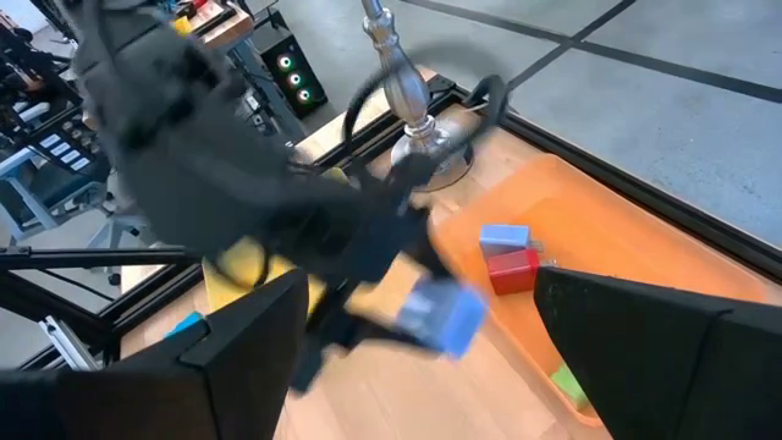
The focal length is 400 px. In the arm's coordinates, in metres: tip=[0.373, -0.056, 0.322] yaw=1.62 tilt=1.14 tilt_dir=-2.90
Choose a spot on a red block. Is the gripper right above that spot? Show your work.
Red block: at (513, 269)
Going straight down, the gripper lands: below the image
Offset right in the image ≈ 0.016 m
Offset up in the image ≈ 0.188 m
Image right, in the arm's axes = (cos(yaw), sin(yaw)) = (cos(1.62), sin(1.62)) = (-0.049, 0.999)
Image up, in the arm's axes = (-sin(yaw), cos(yaw)) = (-0.999, -0.049)
Move = offset right * image right + offset up * image up = 0.016 * (-0.049, 0.999) + 0.188 * (-0.999, -0.049) = (-0.189, 0.007) m
Target = tip + move = (0.373, -0.056) + (-0.189, 0.007) = (0.184, -0.049) m
Length of the move = sqrt((-0.189)^2 + 0.007^2) = 0.189 m
Lined up (within 0.02 m)? 0.189 >= 0.02, so no
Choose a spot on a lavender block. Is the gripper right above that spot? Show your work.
Lavender block: at (504, 238)
Going straight down, the gripper lands: below the image
Offset right in the image ≈ 0.014 m
Offset up in the image ≈ 0.230 m
Image right, in the arm's axes = (cos(yaw), sin(yaw)) = (cos(1.62), sin(1.62)) = (-0.049, 0.999)
Image up, in the arm's axes = (-sin(yaw), cos(yaw)) = (-0.999, -0.049)
Move = offset right * image right + offset up * image up = 0.014 * (-0.049, 0.999) + 0.230 * (-0.999, -0.049) = (-0.230, 0.003) m
Target = tip + move = (0.373, -0.056) + (-0.230, 0.003) = (0.143, -0.053) m
Length of the move = sqrt((-0.230)^2 + 0.003^2) = 0.230 m
Lined up (within 0.02 m)? 0.230 >= 0.02, so no
